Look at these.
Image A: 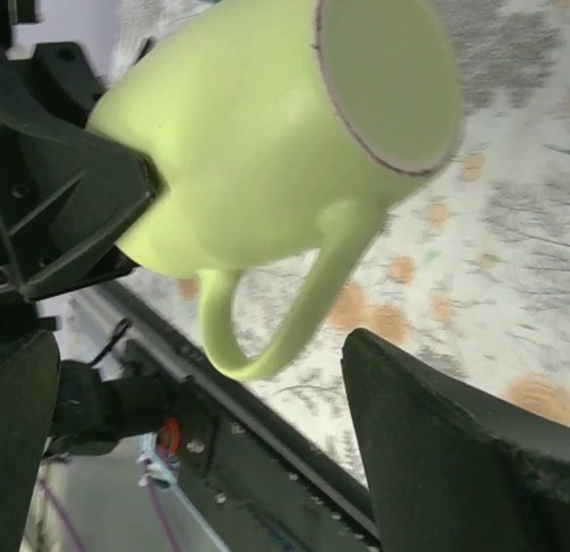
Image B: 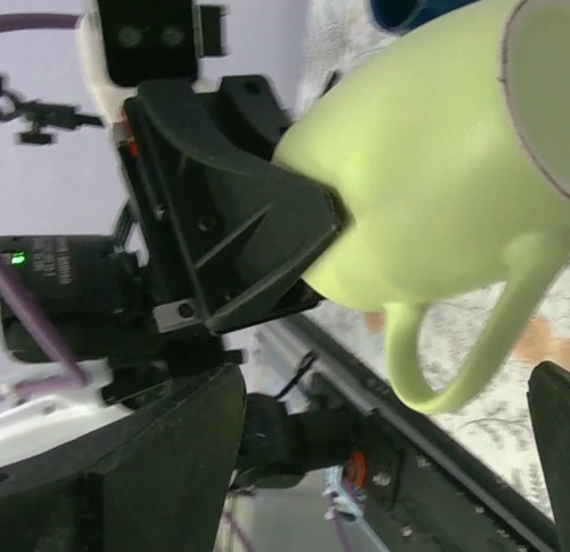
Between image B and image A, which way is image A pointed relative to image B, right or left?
right
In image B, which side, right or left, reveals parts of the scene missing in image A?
left
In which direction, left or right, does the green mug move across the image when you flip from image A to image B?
right
